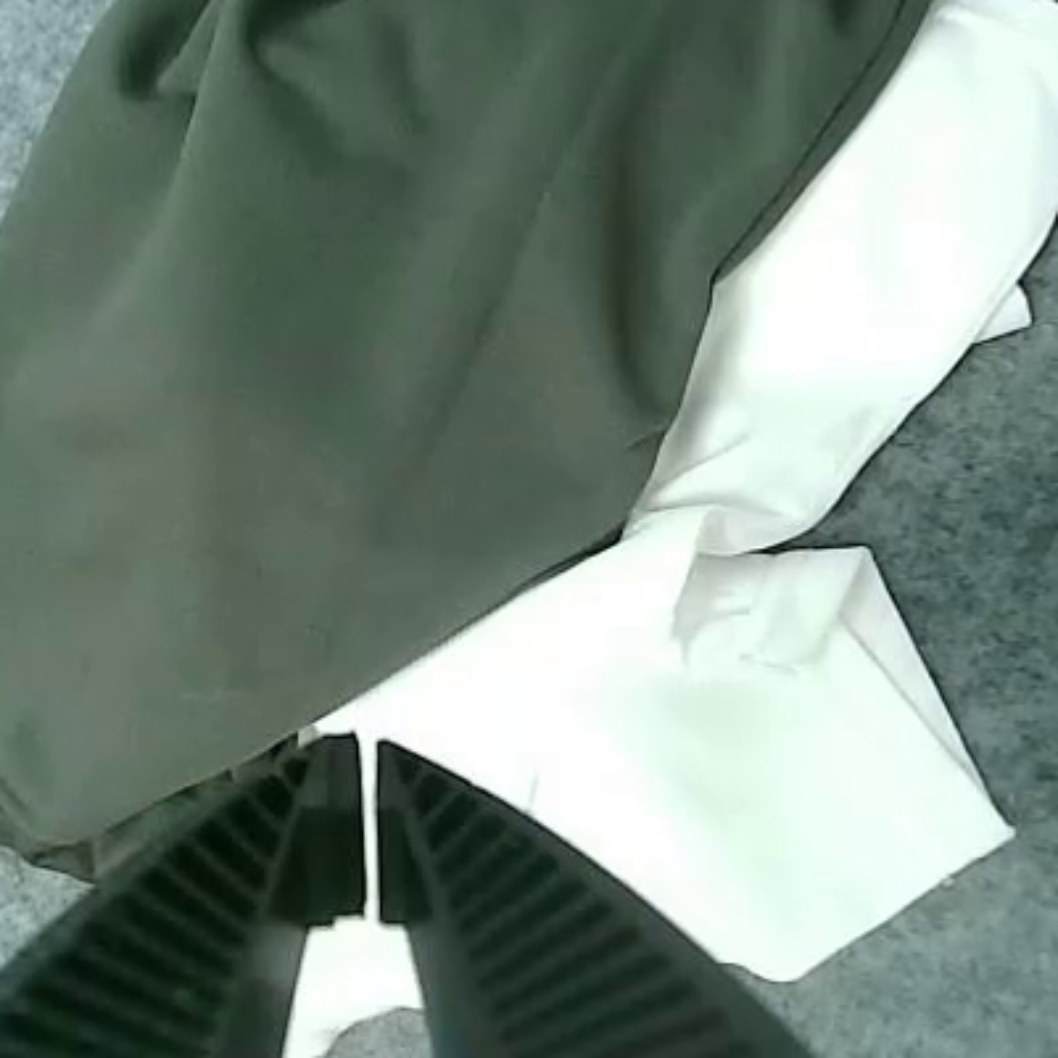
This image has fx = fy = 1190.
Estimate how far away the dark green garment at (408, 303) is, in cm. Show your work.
True size ~ 15.5 cm
Endpoints: (98, 32), (632, 499)
Size in the image = sqrt((632 - 98)**2 + (499 - 32)**2) = 709 px
Distance from the camera = focal length * true size / size in the image = 1190 * 15.5 / 709 = 26.0 cm
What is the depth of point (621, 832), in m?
0.246
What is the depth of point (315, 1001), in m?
0.278
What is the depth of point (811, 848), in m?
0.253
